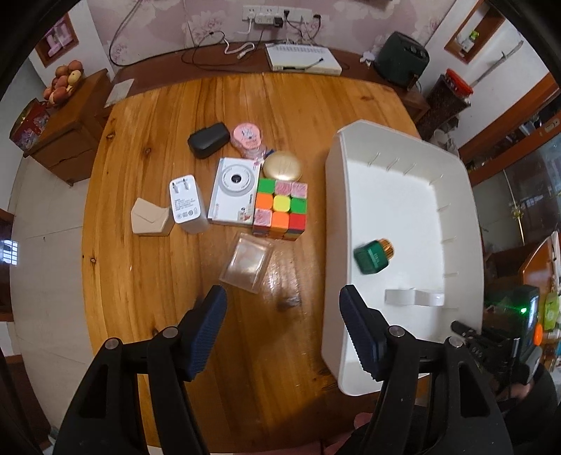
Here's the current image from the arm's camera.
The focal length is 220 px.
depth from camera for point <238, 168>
266 mm

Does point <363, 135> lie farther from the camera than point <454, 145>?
No

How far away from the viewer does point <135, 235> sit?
250 mm

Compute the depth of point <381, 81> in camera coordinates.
850 mm

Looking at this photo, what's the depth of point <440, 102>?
837 mm

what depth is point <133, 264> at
241 mm

